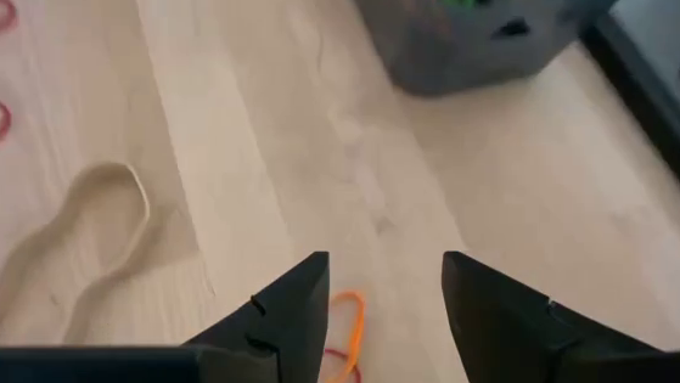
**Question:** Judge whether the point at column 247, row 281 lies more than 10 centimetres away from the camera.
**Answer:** Yep

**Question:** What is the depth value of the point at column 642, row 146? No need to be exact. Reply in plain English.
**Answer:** 26 centimetres or so.

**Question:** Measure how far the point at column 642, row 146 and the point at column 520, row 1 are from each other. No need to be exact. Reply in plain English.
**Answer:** That's roughly 15 centimetres.

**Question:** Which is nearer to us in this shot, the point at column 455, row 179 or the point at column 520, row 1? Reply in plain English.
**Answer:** Closer: the point at column 520, row 1

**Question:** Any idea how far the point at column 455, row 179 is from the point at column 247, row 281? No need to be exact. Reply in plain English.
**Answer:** They're about 13 centimetres apart.

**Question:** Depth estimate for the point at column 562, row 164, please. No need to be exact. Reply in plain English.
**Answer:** The camera is 25 centimetres from the point at column 562, row 164.

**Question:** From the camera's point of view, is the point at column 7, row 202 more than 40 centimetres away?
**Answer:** Nope

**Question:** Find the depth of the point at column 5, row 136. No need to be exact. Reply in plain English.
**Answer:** I'd say 22 centimetres.

